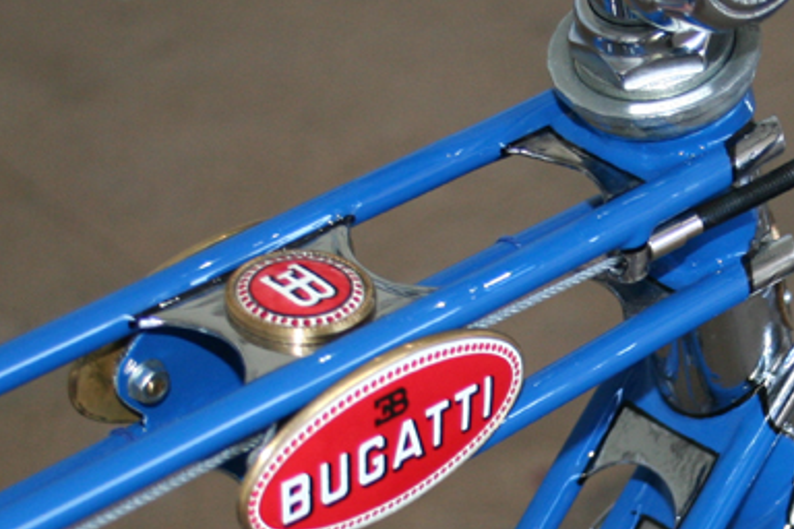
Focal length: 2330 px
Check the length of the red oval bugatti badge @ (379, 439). ~3.3 in
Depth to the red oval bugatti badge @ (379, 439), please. ~23.7 in
